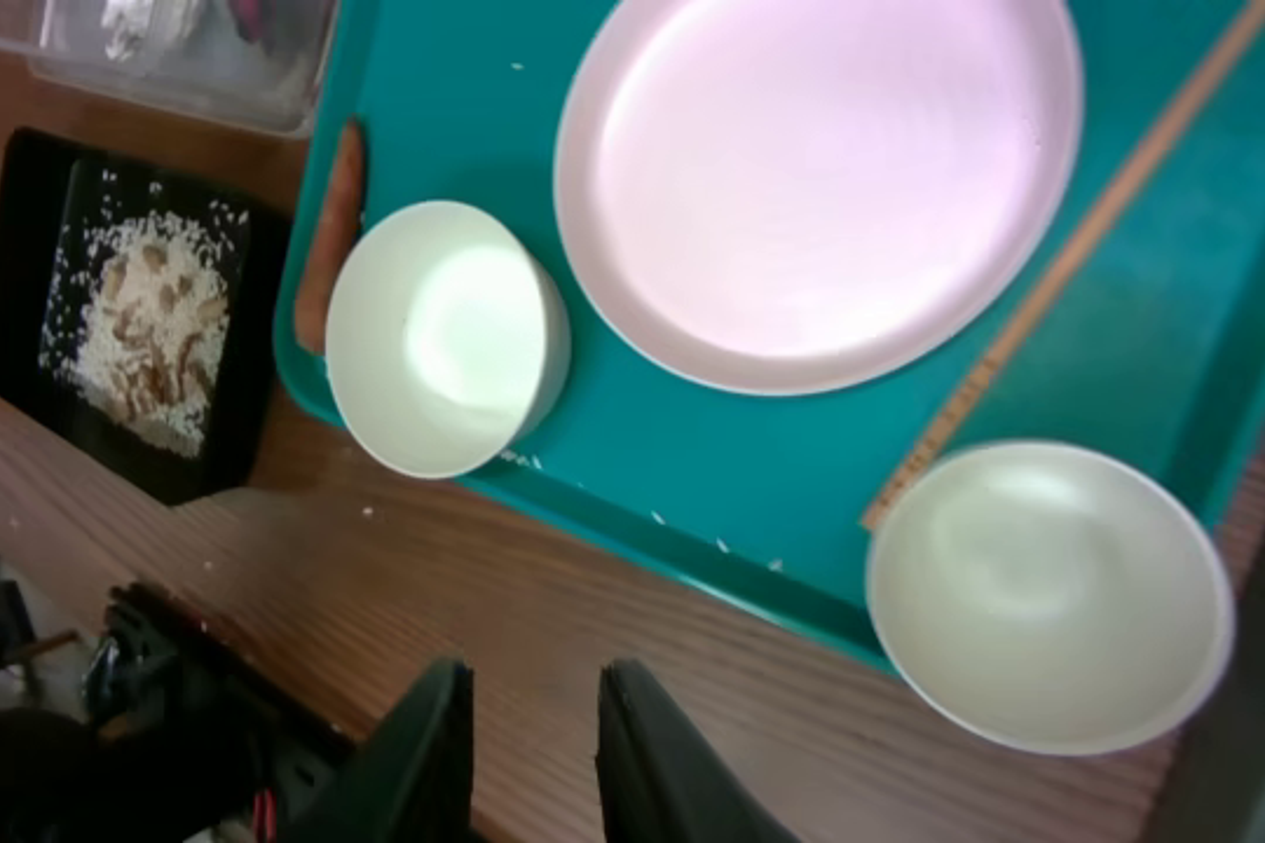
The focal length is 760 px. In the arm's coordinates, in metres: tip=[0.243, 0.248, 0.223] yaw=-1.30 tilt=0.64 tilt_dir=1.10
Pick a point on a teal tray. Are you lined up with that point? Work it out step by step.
Teal tray: pixel (718, 483)
Spot straight below the gripper: (820, 502)
Error right in the picture ≈ -0.040 m
Error up in the picture ≈ 0.005 m
Picture right, in the arm's axes = (cos(yaw), sin(yaw)) = (cos(-1.30), sin(-1.30)) = (0.267, -0.964)
Picture up, in the arm's axes = (-sin(yaw), cos(yaw)) = (0.964, 0.267)
Move = error right · picture right + error up · picture up = -0.040 · (0.267, -0.964) + 0.005 · (0.964, 0.267) = (-0.006, 0.040) m
Goal = tip + move = (0.243, 0.248) + (-0.006, 0.040) = (0.237, 0.288) m
Length of the move = √((-0.006)² + 0.040²) = 0.040 m
Lined up (within 0.02 m)? 0.040 ≥ 0.02, so no
